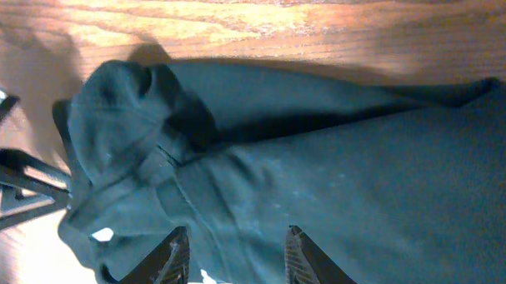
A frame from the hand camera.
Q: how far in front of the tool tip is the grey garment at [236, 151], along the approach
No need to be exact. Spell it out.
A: Twelve centimetres
